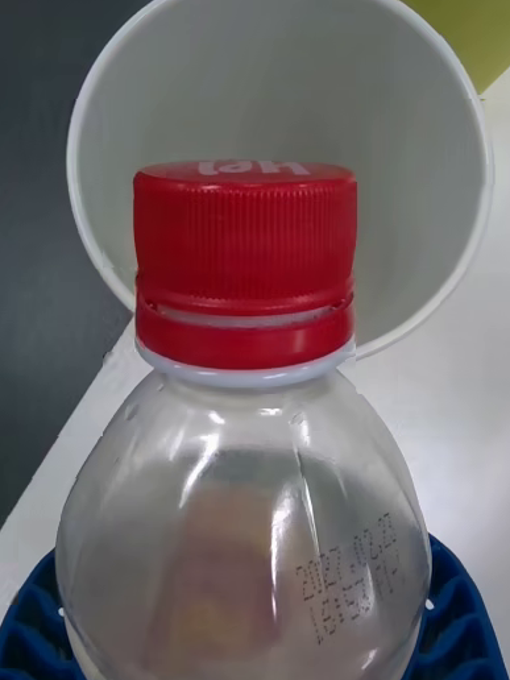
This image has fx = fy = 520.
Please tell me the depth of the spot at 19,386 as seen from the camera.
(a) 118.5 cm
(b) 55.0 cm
(a)

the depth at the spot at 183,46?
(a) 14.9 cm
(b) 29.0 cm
(b)

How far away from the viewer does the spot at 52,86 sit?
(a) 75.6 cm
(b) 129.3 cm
(b)

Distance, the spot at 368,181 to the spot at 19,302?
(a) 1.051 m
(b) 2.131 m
(a)

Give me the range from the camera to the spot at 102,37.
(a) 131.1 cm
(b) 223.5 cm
(a)

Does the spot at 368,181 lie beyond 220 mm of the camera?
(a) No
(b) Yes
(b)

